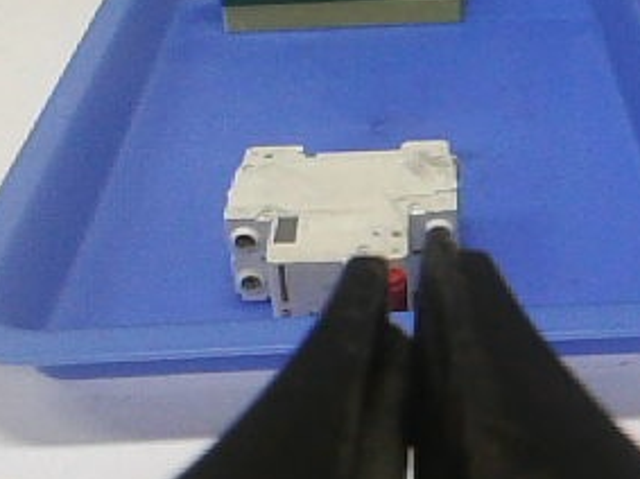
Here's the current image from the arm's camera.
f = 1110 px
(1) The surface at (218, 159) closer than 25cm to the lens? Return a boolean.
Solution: false
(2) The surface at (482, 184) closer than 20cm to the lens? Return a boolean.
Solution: false
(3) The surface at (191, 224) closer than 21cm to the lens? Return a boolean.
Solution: false
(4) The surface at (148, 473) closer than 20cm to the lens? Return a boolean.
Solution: false
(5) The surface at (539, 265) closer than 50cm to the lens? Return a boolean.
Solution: true
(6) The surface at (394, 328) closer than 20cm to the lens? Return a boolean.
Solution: true
